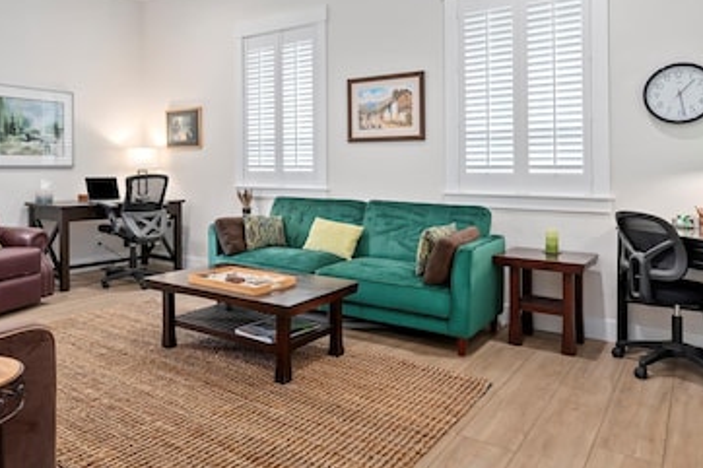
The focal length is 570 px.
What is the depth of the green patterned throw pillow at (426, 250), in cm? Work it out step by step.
Edges: (455, 223), (416, 275)
Physical size ≈ 42.0 cm
Size in pixels = sqrt((455 - 416)^2 + (275 - 223)^2) = 65 px
Distance from the camera = focal length * physical size / size in pixels = 570 * 42.0 / 65 = 368.3 cm
